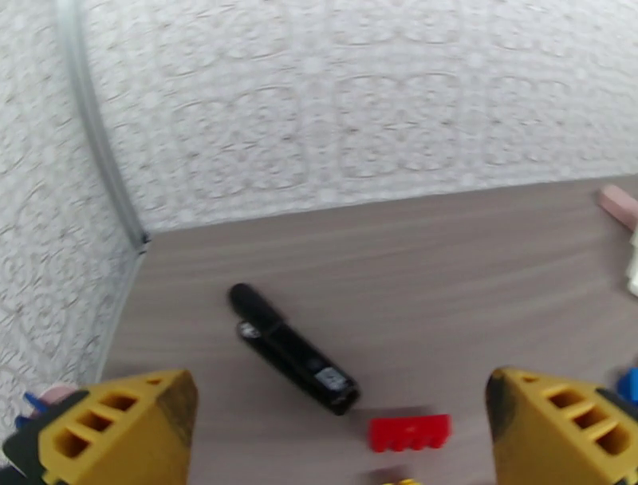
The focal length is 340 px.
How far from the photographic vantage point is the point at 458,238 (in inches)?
16.97

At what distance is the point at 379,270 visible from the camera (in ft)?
1.316

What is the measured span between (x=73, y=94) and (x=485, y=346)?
0.638 meters

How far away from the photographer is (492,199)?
0.497 m

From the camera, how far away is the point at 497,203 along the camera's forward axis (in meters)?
0.490

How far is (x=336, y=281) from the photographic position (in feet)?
1.295

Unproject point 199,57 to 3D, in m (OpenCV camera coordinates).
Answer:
(-0.186, -0.240, 0.379)

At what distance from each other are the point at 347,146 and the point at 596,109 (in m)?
0.523

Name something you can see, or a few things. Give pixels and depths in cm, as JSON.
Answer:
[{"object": "black bar", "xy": [291, 360], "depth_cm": 26.5}, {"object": "red brick", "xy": [408, 431], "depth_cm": 21.7}]

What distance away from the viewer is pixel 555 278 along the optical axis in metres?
0.352

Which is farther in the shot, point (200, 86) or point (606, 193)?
point (606, 193)

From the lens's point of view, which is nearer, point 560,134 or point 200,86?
point 200,86

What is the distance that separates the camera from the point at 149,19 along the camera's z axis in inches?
12.91

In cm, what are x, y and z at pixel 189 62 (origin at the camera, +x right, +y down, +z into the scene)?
(-20.3, -23.5, 38.1)

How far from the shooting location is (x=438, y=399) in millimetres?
264

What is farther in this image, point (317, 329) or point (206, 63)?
point (206, 63)

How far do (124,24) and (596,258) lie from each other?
76.3 cm

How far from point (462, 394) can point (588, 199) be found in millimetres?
471
